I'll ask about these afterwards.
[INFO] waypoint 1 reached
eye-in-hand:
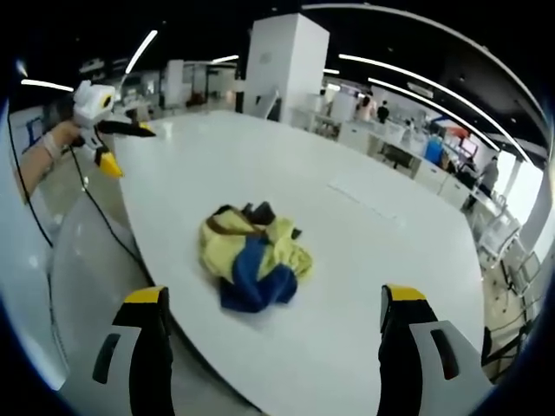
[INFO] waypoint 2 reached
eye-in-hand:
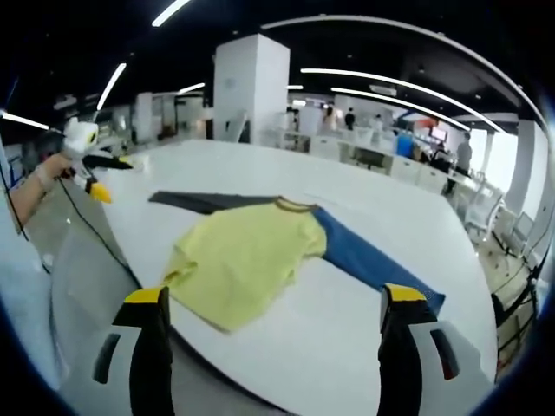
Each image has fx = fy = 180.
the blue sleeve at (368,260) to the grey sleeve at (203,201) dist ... 50.8 cm
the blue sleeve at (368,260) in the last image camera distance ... 36.6 cm
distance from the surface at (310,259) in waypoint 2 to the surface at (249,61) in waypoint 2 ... 324.5 cm
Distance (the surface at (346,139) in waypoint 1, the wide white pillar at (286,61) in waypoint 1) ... 161.2 cm
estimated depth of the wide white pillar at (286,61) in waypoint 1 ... 224.2 cm
